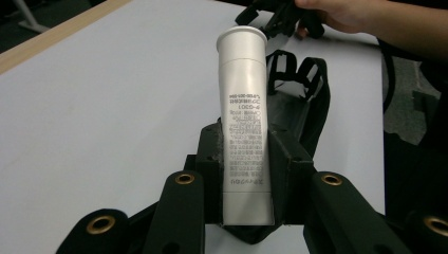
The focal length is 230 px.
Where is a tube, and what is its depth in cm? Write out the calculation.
Pixel: (244, 126)
Opposite edges: (222, 126), (267, 125)
Size in pixels = sqrt((267 - 222)**2 + (126 - 125)**2) = 45 px
True size ~ 1.9 cm
Depth = focal length * true size / size in pixels = 230 * 1.9 / 45 = 9.7 cm
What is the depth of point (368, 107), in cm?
30.0
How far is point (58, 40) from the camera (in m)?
0.41
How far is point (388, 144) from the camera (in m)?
0.39
